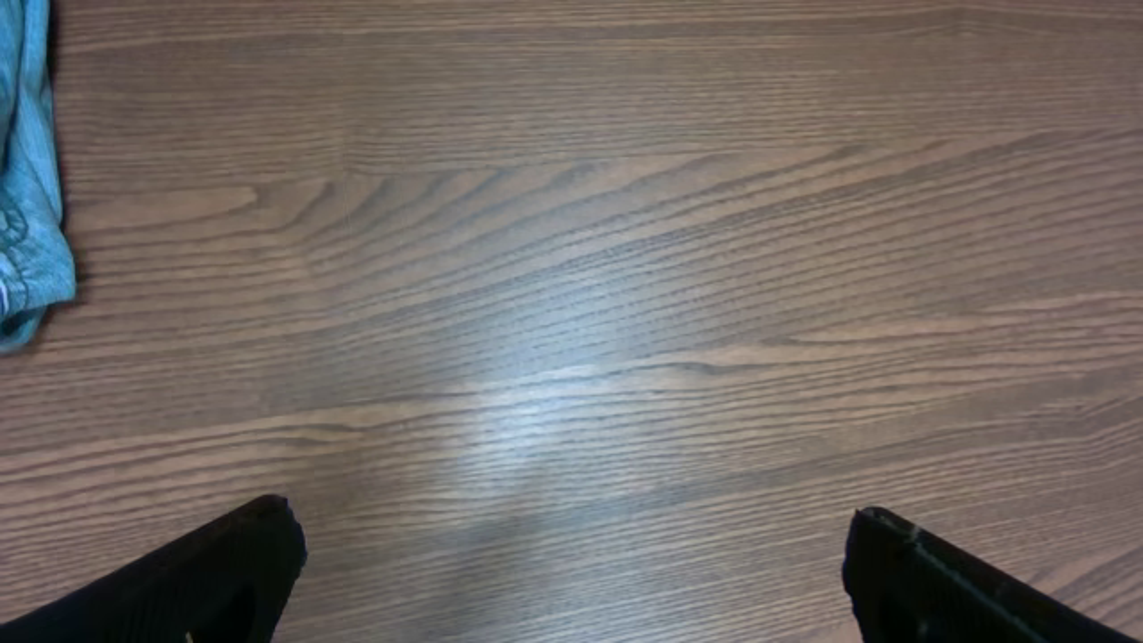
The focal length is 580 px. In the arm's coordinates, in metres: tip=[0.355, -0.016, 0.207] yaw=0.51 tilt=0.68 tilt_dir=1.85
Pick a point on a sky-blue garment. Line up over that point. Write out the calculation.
Sky-blue garment: pixel (38, 268)
Spot straight below the gripper: (493, 468)
Offset right in the image ≈ -0.205 m
Offset up in the image ≈ 0.085 m
Image right, in the arm's axes = (cos(yaw), sin(yaw)) = (cos(0.51), sin(0.51)) = (0.873, 0.488)
Image up, in the arm's axes = (-sin(yaw), cos(yaw)) = (-0.488, 0.873)
Move = offset right · image right + offset up · image up = -0.205 · (0.873, 0.488) + 0.085 · (-0.488, 0.873) = (-0.220, -0.026) m
Target = tip + move = (0.355, -0.016) + (-0.220, -0.026) = (0.135, -0.042) m
Distance to move = √((-0.220)² + (-0.026)²) = 0.222 m
Already lined up (within 0.02 m)? 0.222 ≥ 0.02, so no
